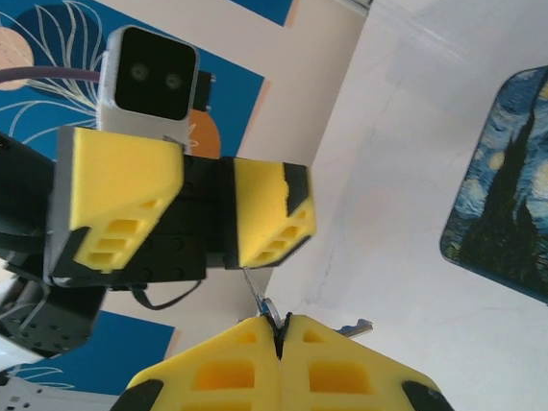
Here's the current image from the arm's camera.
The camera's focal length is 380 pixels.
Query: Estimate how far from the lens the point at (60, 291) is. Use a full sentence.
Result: By my estimate, the point at (60, 291) is 25.5 centimetres from the camera.
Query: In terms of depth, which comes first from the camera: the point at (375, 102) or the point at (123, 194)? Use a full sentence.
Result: Looking at the point at (375, 102) and the point at (123, 194), the camera sits closer to the point at (123, 194).
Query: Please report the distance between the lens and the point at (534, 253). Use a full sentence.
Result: Along the camera's viewing axis, the point at (534, 253) is 18.9 centimetres out.
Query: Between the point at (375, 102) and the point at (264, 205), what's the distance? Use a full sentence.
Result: The direct distance between the point at (375, 102) and the point at (264, 205) works out to 45.0 centimetres.
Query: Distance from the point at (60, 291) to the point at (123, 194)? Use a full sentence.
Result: Measured point to point, the point at (123, 194) and the point at (60, 291) are 18.3 centimetres apart.
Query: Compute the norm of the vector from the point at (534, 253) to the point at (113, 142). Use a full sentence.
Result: The distance separating the point at (534, 253) and the point at (113, 142) is roughly 20.0 centimetres.
